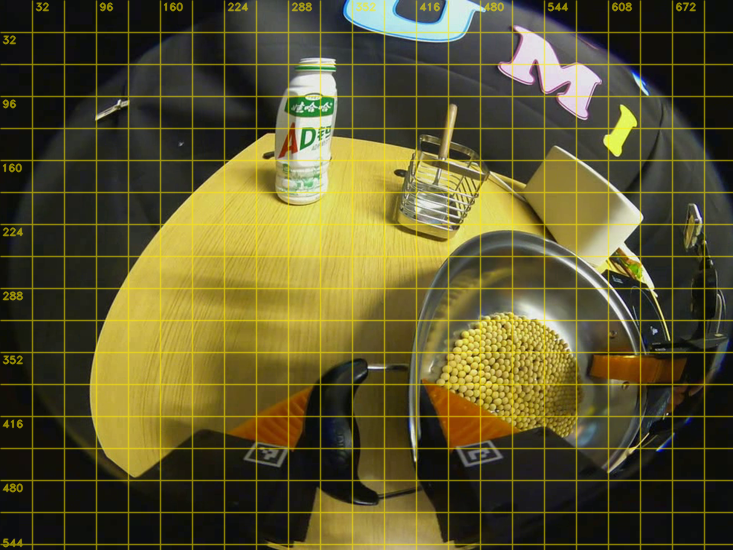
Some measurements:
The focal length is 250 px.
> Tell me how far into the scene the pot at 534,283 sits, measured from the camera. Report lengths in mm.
207
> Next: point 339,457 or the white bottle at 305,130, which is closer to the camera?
point 339,457
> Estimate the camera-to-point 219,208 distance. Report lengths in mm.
251
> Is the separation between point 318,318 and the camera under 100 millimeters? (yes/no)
no
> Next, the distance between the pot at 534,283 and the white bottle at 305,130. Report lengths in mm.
286
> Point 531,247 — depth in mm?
189
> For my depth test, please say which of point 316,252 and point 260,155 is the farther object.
point 260,155
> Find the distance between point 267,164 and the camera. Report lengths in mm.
337
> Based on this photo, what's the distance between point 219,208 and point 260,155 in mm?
183
